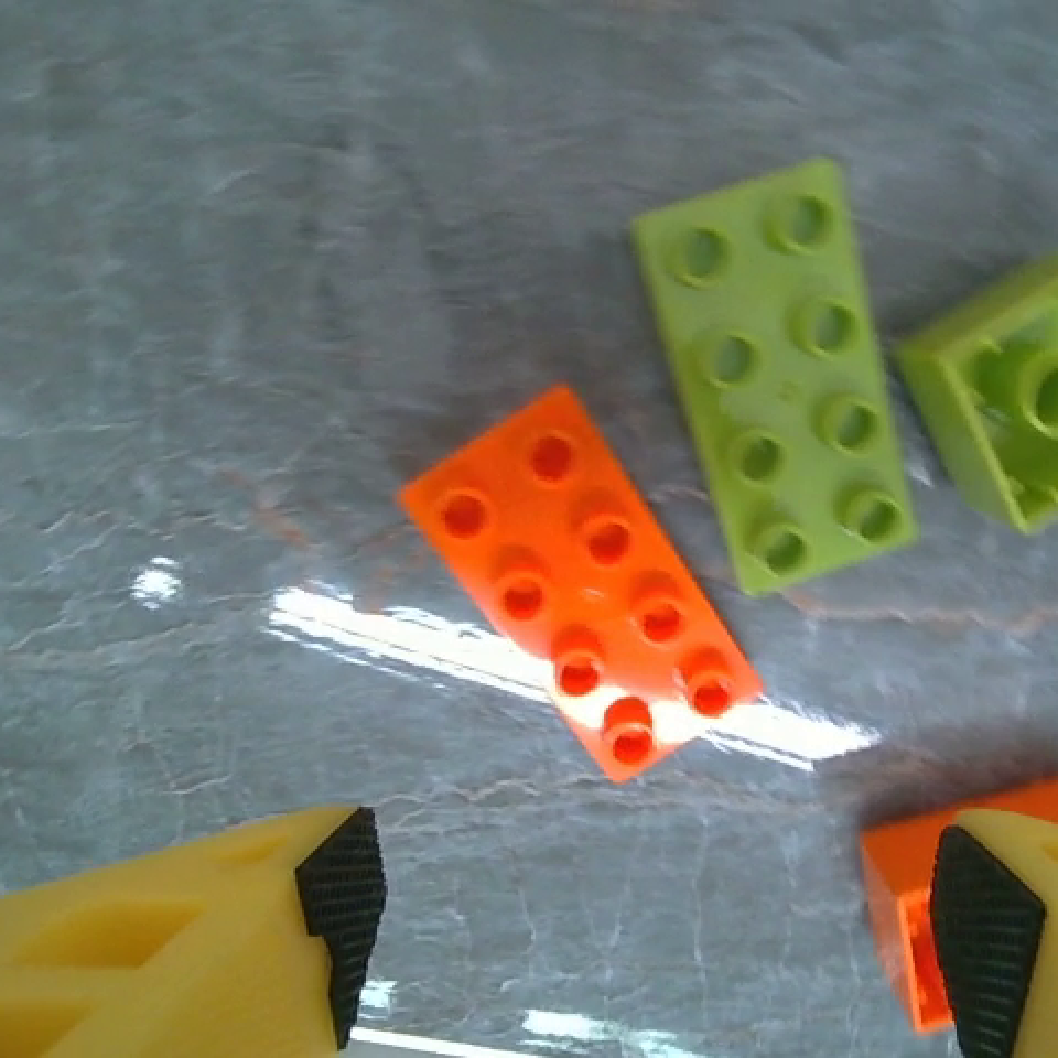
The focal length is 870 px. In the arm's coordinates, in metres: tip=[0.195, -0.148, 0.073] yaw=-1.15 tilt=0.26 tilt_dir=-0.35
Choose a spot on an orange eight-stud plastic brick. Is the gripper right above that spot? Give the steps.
Orange eight-stud plastic brick: pixel (580, 578)
Where the gripper would land: (603, 666)
Error right in the image ≈ -0.003 m
Error up in the image ≈ 0.015 m
Image right, in the arm's axes = (cos(yaw), sin(yaw)) = (cos(-1.15), sin(-1.15)) = (0.408, -0.913)
Image up, in the arm's axes = (-sin(yaw), cos(yaw)) = (0.913, 0.408)
Move = error right · image right + error up · image up = -0.003 · (0.408, -0.913) + 0.015 · (0.913, 0.408) = (0.012, 0.009) m
Goal = tip + move = (0.195, -0.148) + (0.012, 0.009) = (0.207, -0.139) m
Distance to move = √(0.012² + 0.009²) = 0.015 m
Lined up (within 0.02 m)? 0.015 < 0.02, so yes
